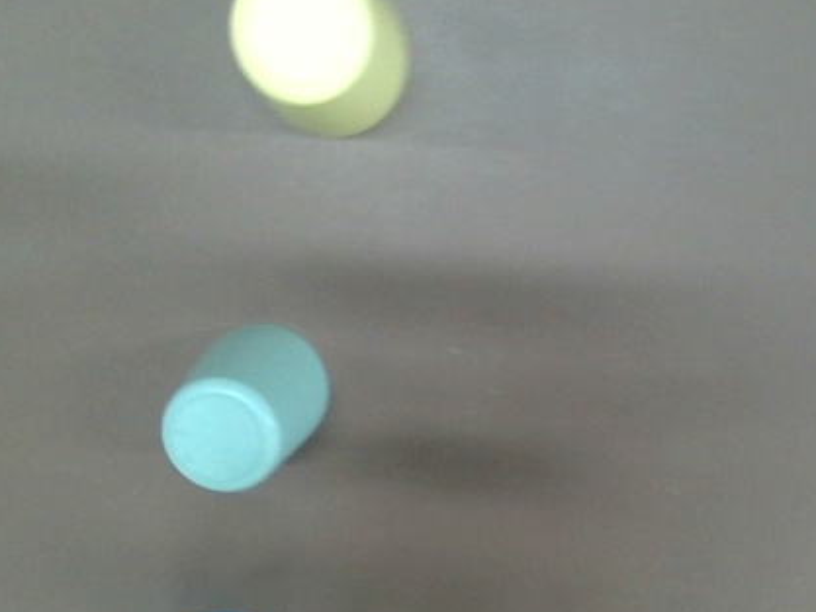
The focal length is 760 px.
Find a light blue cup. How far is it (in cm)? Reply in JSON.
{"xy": [255, 395], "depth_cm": 34.5}
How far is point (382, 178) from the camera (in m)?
0.395
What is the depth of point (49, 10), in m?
0.374
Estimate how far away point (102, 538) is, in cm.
46.0
